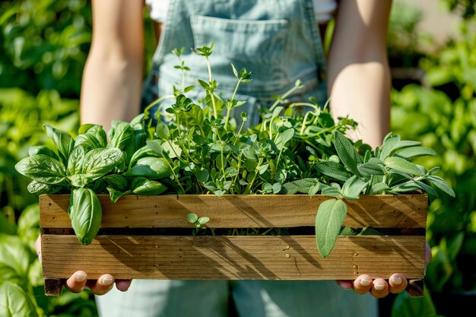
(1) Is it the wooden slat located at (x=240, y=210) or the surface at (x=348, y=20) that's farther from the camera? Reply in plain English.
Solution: From the camera's viewpoint, the farther of the wooden slat located at (x=240, y=210) and the surface at (x=348, y=20) is the surface at (x=348, y=20).
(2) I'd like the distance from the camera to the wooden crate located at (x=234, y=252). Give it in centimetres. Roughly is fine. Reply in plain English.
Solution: From where the picture was taken, the wooden crate located at (x=234, y=252) is about 91 centimetres away.
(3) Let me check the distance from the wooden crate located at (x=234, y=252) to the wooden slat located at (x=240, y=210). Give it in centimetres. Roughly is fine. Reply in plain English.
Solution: The direct distance between the wooden crate located at (x=234, y=252) and the wooden slat located at (x=240, y=210) works out to 5 centimetres.
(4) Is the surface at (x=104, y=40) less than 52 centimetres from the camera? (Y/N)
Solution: N
